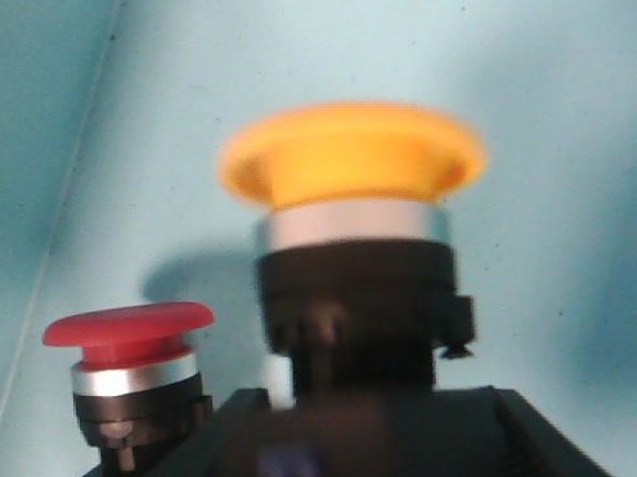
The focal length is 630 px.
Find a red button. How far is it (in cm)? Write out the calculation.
Location: (138, 334)
Edge pixels: (126, 308), (133, 365)
Span in pixels = √((133 − 126)² + (365 − 308)²) = 57 px
True span ≈ 1.5 cm
Depth = focal length × true span ÷ span in pixels = 630 × 1.5 ÷ 57 = 16.6 cm
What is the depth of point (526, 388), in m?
0.193
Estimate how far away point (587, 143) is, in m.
0.191
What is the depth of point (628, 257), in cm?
19.0
